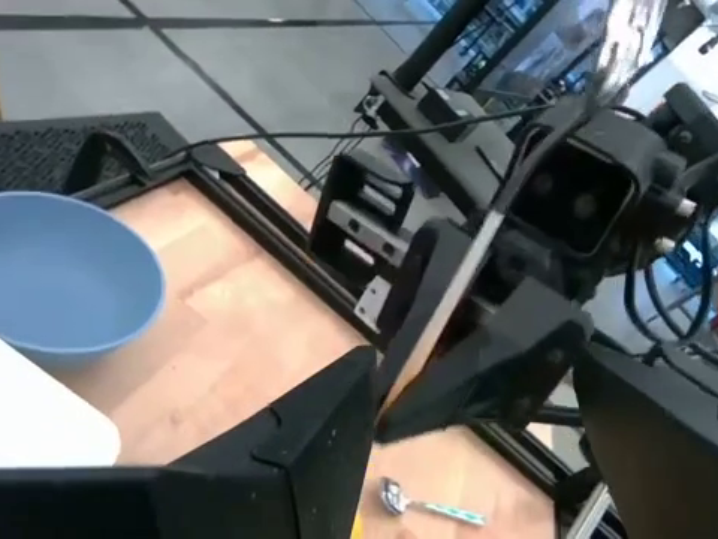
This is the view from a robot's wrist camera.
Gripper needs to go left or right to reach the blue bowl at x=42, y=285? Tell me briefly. Left for the blue bowl at x=42, y=285.
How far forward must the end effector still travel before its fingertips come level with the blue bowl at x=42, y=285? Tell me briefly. Close to 27.7 cm.
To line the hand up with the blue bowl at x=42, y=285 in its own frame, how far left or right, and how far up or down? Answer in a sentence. Move the gripper 33.3 cm to the left and 9.0 cm down.
